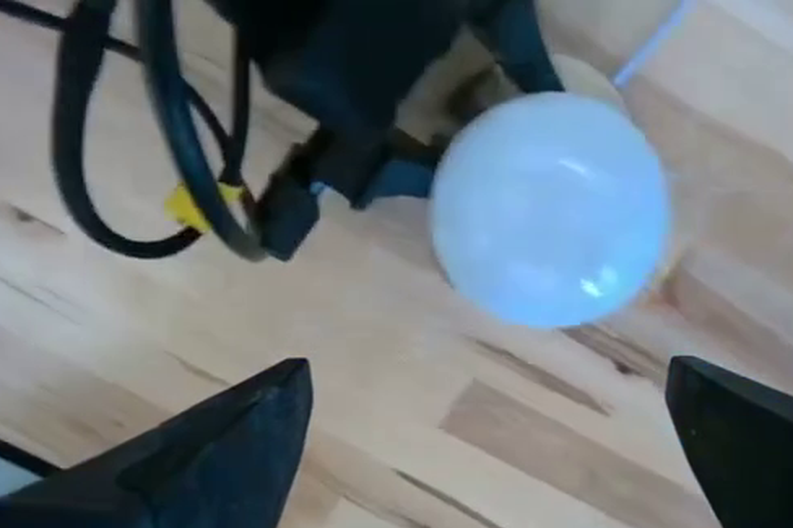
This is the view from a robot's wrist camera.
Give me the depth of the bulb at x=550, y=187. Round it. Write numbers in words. twelve centimetres
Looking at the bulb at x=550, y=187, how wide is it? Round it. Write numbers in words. six centimetres
